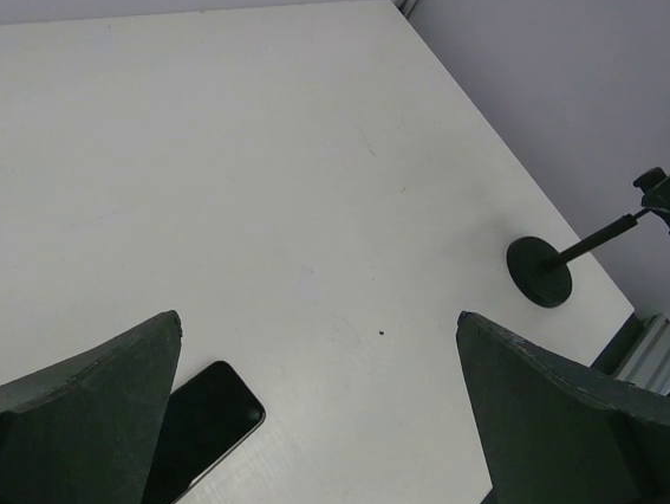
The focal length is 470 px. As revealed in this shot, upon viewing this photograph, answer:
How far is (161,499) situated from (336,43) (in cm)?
66.3

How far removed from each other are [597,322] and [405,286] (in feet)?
1.114

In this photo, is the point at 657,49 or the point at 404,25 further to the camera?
the point at 404,25

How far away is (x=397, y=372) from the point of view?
50.6 cm

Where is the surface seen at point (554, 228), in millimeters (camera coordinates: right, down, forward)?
(358, -37, 763)

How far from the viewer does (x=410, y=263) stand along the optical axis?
23.21 inches

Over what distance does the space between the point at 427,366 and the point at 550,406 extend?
1.488ft

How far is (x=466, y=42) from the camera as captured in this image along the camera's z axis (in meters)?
0.863

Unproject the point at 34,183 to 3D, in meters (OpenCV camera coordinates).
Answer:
(-0.283, -0.064, 0.429)

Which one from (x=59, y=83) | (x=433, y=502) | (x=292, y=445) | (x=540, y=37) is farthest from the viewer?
(x=540, y=37)

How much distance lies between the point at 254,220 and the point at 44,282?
21.4 centimetres

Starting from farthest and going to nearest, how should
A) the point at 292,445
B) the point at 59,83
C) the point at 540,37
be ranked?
the point at 540,37 > the point at 59,83 > the point at 292,445

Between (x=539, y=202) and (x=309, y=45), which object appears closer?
(x=309, y=45)

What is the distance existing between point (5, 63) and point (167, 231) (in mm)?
245

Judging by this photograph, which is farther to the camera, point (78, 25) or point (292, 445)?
point (78, 25)

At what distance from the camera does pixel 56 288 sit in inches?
15.52

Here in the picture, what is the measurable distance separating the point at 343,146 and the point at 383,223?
12.3 centimetres

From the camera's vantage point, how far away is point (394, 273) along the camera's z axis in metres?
0.569

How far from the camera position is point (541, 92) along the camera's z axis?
80.3cm

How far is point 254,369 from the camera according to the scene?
0.437 m

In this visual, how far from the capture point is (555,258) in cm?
66.8

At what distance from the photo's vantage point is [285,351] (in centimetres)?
45.9

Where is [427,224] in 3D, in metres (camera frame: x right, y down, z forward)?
(0.125, -0.037, 0.636)
